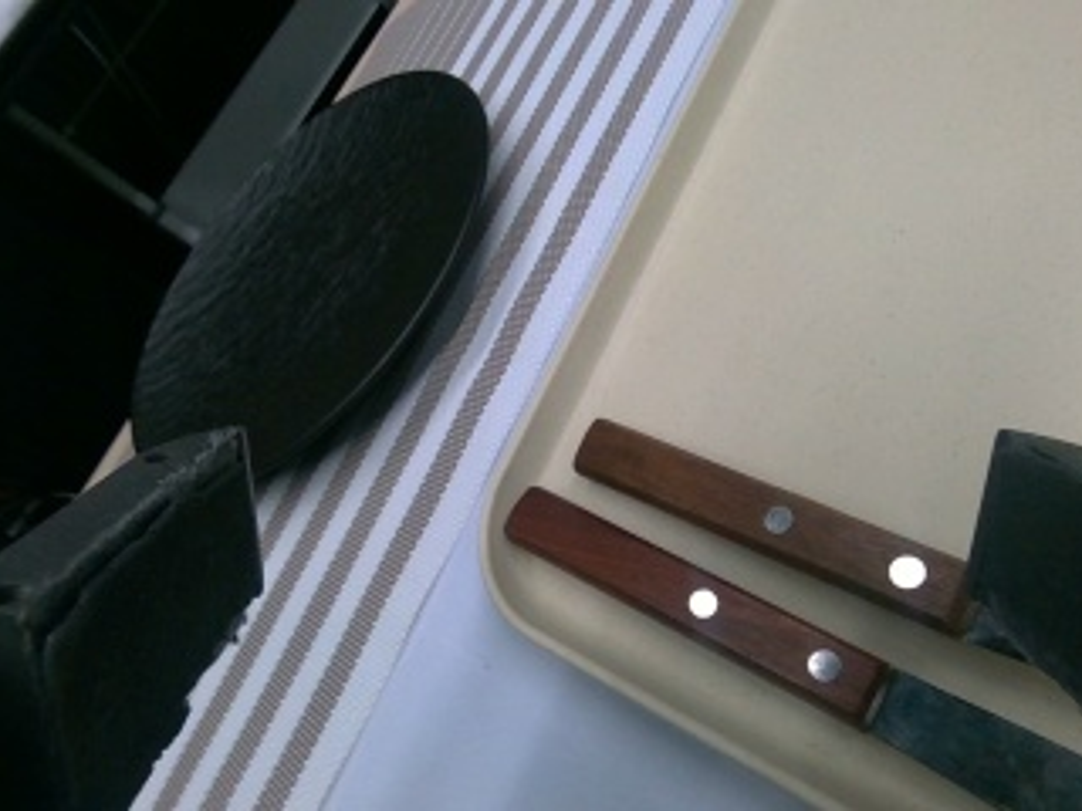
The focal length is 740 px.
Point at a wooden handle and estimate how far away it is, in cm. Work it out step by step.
Position in the image: (644, 576)
Edge pixels: (682, 629), (710, 574)
Apparent span = sqrt((710 - 682)^2 + (629 - 574)^2) = 62 px
Actual span ≈ 1.3 cm
Distance = focal length * actual span / apparent span = 740 * 1.3 / 62 = 15.5 cm
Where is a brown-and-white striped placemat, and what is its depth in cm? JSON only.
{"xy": [579, 69], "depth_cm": 30.1}
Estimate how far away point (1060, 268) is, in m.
0.157
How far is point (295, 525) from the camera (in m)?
0.266
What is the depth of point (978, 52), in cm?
19.3
